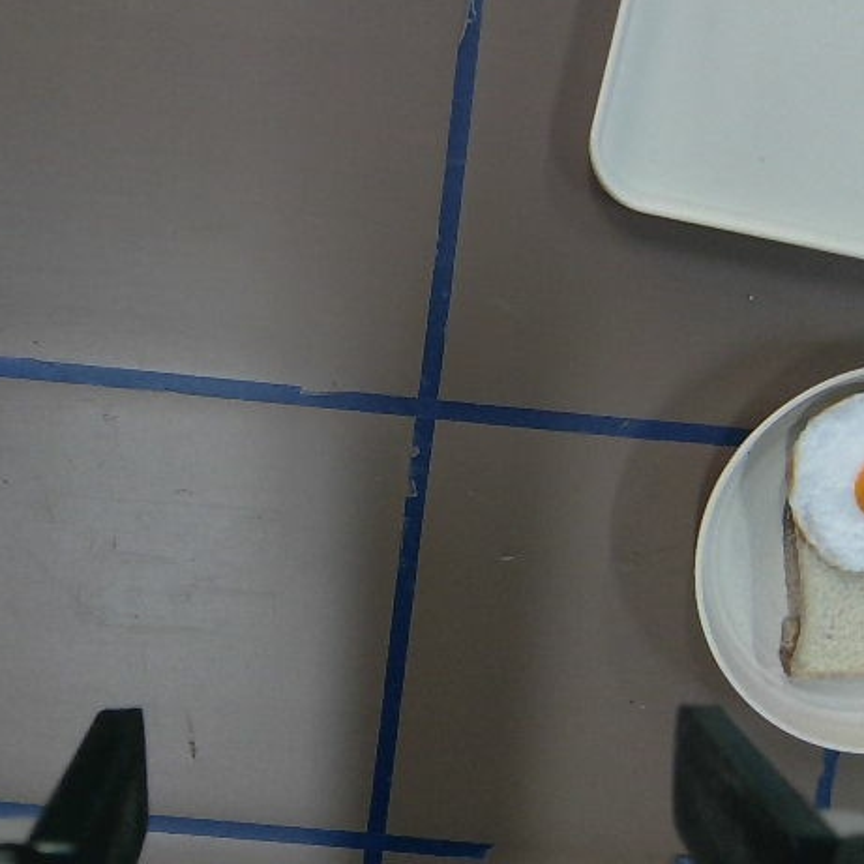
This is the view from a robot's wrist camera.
**Straight-line distance, gripper fingertips to the fried egg? Measure in centimeters. Return JSON.**
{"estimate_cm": 35.2}

**Please report the distance between the fingertips and the bread. Measure in centimeters. Return JSON.**
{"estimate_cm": 37.5}

